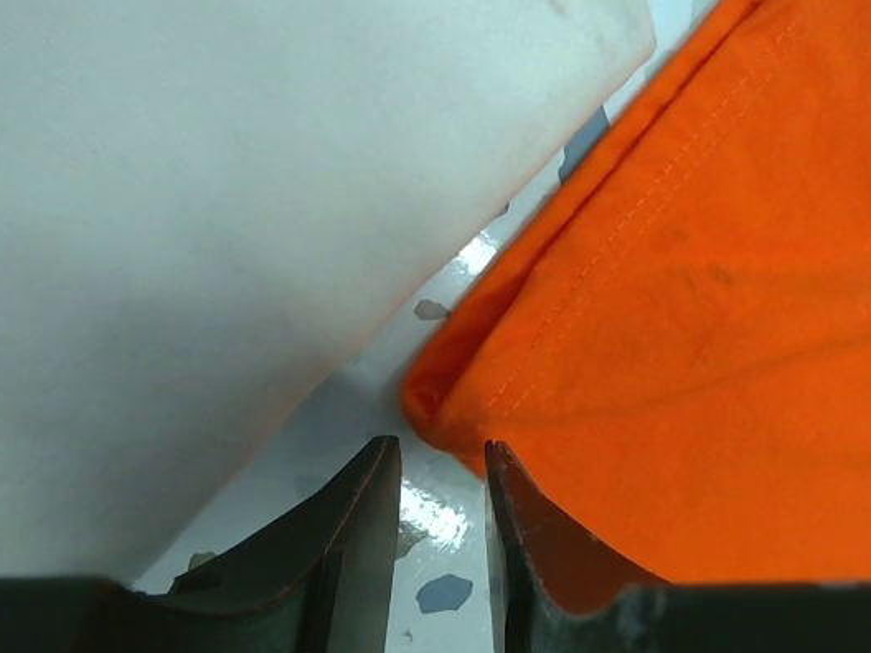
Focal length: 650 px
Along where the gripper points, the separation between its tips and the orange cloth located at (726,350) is 1.6 in.
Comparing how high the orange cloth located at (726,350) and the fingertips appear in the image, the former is higher.
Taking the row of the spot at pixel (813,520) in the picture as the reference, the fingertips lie above it.
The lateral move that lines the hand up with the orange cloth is 3.2 in right.
